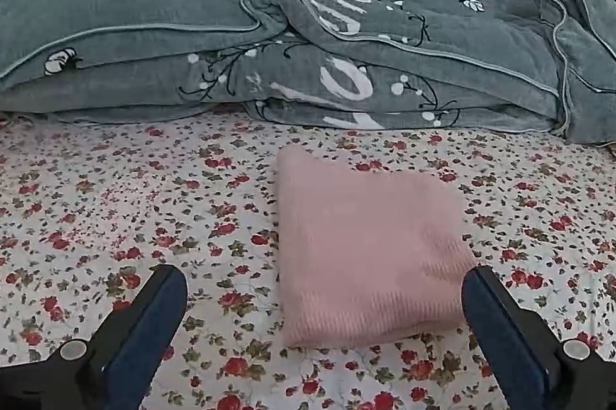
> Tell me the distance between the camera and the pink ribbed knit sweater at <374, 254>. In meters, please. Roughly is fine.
0.36m.
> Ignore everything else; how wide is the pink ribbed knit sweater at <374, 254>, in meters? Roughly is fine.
0.19m.
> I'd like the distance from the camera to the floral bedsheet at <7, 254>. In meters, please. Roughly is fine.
0.36m.
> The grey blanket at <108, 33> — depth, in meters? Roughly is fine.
0.55m.
